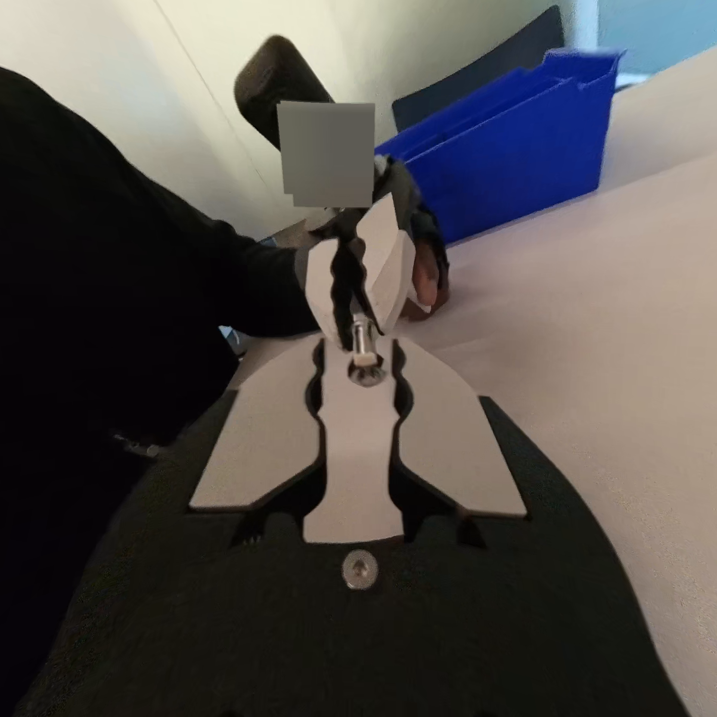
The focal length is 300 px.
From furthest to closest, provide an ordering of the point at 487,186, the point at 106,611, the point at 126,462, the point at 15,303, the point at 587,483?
the point at 487,186 → the point at 126,462 → the point at 15,303 → the point at 587,483 → the point at 106,611

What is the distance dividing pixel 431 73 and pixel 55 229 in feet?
4.011

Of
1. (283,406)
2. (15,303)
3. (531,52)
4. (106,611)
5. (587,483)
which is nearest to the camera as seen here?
(106,611)

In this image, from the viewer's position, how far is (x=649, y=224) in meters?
0.232

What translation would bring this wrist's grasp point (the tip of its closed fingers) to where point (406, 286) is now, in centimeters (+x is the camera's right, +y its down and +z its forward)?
(2.5, -2.6, 0.9)

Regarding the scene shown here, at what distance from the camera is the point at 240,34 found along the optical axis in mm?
965

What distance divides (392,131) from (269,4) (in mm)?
502

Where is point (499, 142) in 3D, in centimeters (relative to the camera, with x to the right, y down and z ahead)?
(12.8, -19.5, 27.2)

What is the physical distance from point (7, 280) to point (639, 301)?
1.369 ft

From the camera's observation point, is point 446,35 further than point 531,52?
Yes

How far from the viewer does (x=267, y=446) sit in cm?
7.3

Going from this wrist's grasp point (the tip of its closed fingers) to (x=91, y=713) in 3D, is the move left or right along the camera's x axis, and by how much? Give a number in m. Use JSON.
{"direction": "left", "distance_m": 0.031}

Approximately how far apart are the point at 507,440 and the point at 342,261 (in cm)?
14.7

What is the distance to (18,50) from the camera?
3.374 ft

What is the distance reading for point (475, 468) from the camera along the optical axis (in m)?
0.069

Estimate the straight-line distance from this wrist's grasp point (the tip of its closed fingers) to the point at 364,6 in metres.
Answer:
1.295

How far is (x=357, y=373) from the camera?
0.444ft

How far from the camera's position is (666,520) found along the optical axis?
118 mm

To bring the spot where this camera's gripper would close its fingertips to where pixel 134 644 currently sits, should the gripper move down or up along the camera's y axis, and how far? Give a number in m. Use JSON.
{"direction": "down", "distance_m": 0.049}

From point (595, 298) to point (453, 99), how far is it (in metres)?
1.058

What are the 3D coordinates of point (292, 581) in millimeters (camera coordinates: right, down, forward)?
(-10, 35, 47)

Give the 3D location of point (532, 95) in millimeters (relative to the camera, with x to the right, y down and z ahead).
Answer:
(222, -335, 384)

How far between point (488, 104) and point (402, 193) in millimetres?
369

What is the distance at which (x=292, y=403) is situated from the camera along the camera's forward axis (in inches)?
3.39

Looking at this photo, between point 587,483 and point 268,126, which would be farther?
point 268,126

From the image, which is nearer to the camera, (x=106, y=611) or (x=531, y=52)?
(x=106, y=611)

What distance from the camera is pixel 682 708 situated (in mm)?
39
